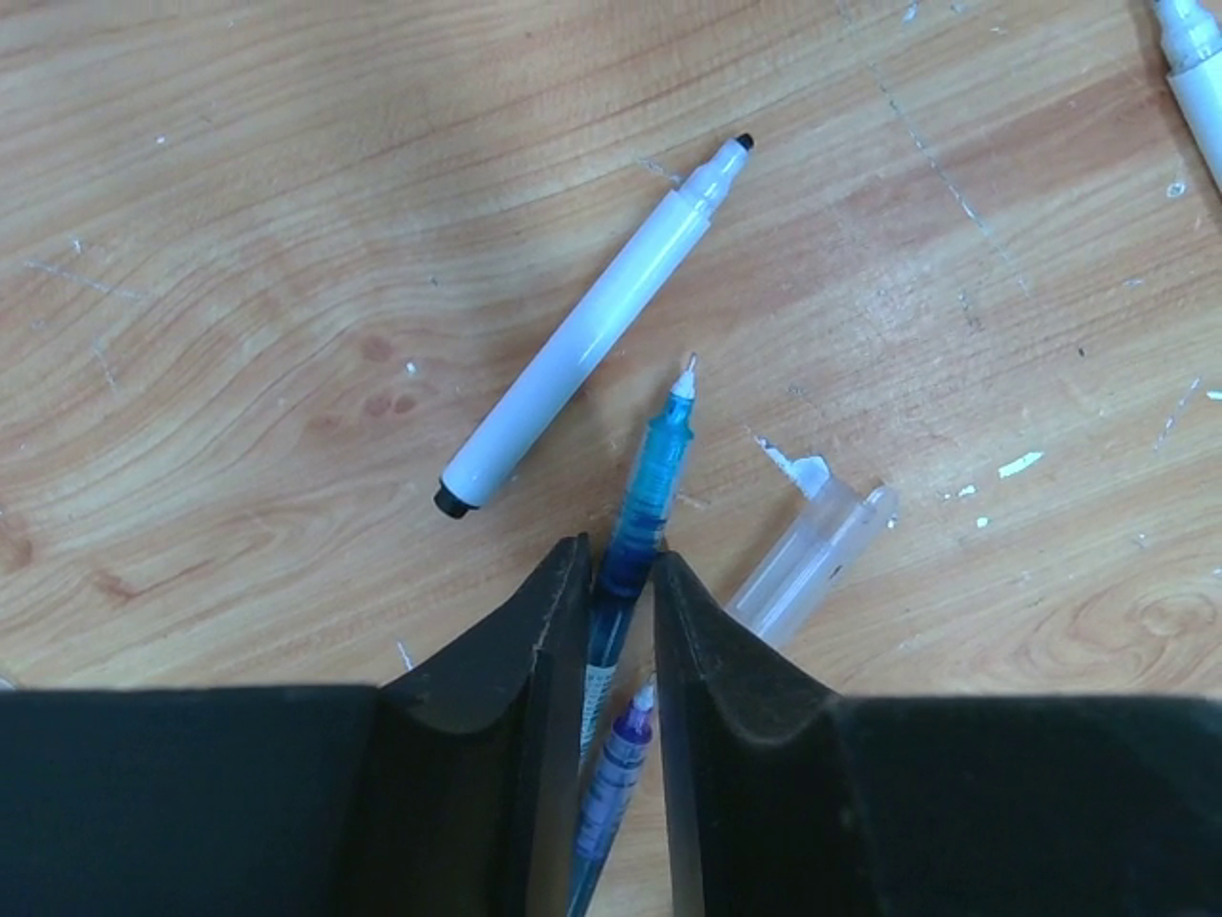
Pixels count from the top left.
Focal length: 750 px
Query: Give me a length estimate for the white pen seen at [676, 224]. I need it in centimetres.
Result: approximately 8.4 centimetres
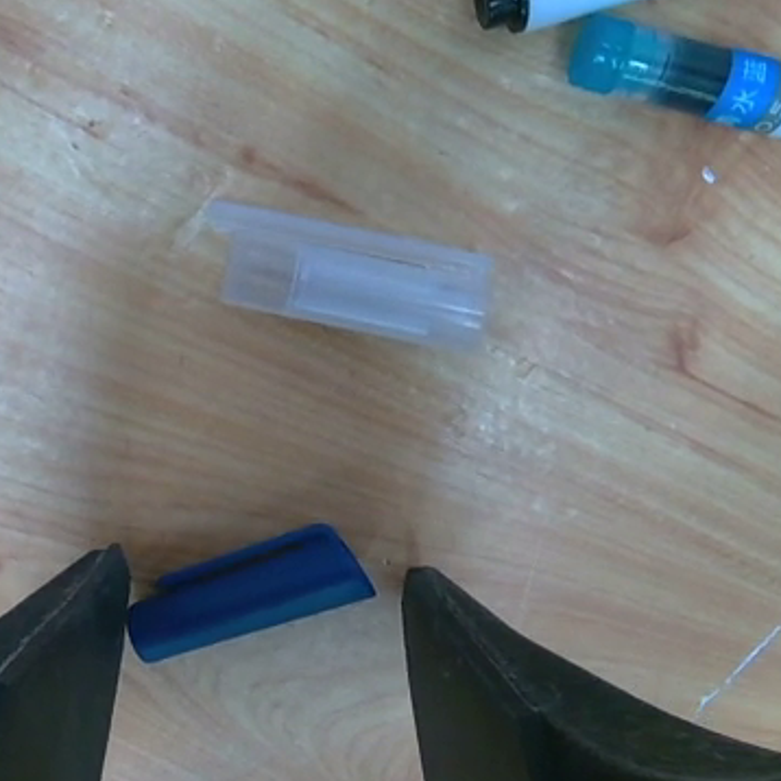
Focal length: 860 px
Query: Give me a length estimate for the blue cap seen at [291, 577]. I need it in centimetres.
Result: approximately 4.1 centimetres
